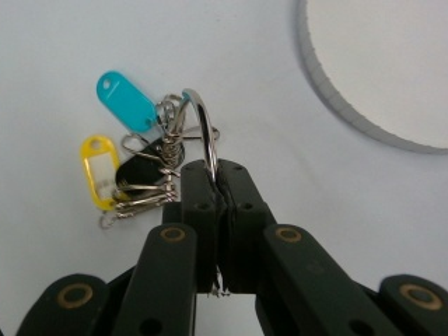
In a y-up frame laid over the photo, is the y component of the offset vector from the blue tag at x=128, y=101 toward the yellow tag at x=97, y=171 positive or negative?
negative
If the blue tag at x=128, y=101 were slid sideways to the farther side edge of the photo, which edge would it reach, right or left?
right
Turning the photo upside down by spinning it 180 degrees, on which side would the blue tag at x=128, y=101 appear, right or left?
right
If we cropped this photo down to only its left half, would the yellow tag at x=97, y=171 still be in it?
yes
